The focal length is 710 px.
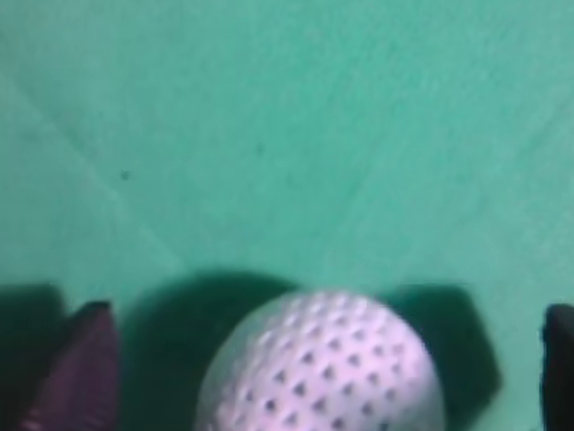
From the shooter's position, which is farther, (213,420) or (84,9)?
(84,9)

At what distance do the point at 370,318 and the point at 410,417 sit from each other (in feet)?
0.054

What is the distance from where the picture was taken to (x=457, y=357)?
0.499 feet

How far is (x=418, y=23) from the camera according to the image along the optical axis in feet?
0.516

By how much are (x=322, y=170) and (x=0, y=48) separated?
0.253 feet

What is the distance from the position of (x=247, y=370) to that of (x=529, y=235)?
71 millimetres

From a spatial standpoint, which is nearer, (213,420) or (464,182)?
(213,420)

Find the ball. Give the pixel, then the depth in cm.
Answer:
(321, 408), 11.4 cm

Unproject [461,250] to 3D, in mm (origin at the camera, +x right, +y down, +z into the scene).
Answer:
(38, 8, 154)

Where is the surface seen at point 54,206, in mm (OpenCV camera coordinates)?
(-50, -2, 159)

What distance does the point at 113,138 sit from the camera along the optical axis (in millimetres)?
159

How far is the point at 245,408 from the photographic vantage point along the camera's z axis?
0.385 feet

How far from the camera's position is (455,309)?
0.153 metres

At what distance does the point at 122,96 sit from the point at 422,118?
0.067m

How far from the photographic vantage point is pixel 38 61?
0.528 feet

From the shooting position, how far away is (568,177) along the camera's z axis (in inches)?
6.03

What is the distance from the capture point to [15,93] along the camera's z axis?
0.527ft
